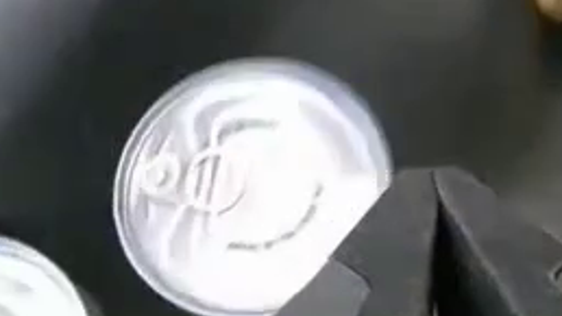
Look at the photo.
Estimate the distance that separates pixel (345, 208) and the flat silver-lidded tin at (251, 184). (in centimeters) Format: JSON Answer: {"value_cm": 3.0}
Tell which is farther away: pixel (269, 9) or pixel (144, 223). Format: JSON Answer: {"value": "pixel (269, 9)"}
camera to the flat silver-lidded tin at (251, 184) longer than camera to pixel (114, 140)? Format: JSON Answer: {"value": false}
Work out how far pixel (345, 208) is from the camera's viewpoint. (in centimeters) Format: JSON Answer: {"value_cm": 22.0}
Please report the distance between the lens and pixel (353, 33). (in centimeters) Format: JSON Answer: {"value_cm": 28.0}
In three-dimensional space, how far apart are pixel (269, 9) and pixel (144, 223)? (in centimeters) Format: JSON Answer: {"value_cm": 11.0}
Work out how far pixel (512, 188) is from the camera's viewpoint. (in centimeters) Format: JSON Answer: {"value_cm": 24.9}
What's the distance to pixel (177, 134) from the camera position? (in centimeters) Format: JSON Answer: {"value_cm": 23.4}
